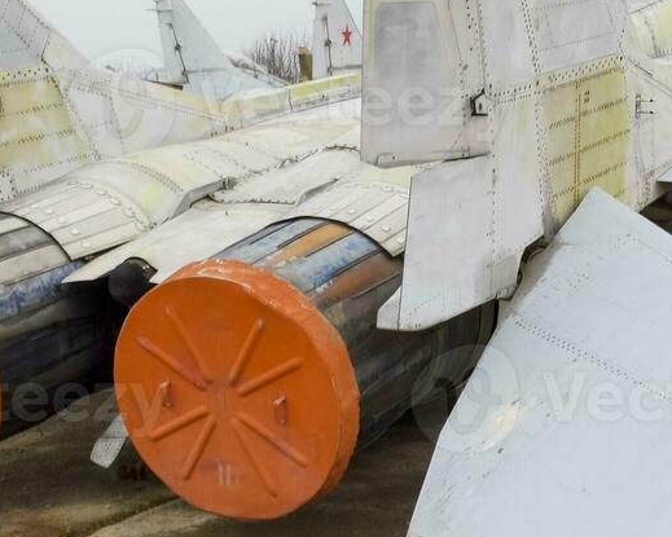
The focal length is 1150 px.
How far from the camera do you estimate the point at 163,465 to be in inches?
191

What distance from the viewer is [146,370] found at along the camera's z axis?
480 cm

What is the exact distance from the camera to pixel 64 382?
5.60m

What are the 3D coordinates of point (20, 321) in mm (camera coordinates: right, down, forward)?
(-1417, 229, 5336)

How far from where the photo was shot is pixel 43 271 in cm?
554

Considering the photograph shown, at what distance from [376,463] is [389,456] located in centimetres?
13

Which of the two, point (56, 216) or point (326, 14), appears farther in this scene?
point (326, 14)

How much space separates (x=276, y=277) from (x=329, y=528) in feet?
5.22

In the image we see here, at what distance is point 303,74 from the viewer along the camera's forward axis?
32188 mm

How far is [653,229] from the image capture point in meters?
4.92

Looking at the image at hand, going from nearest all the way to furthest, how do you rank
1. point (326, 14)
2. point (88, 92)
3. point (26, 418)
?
point (26, 418)
point (88, 92)
point (326, 14)

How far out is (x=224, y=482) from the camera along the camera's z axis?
4742 millimetres

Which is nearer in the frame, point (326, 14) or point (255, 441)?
point (255, 441)

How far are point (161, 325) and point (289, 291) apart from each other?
0.57 meters

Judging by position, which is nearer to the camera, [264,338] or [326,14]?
[264,338]

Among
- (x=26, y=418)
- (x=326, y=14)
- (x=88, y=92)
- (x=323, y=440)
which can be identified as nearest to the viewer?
(x=323, y=440)

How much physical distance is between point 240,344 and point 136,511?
1782 millimetres

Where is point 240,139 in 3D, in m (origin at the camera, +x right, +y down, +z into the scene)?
(-0.60, -0.82, 7.26)

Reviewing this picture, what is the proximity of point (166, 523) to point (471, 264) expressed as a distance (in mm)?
2219

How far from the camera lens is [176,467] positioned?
482cm

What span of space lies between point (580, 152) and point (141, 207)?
232 centimetres

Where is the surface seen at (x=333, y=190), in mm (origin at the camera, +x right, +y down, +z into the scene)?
(-11, -380, 5613)

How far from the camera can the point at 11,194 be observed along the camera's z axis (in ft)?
20.8
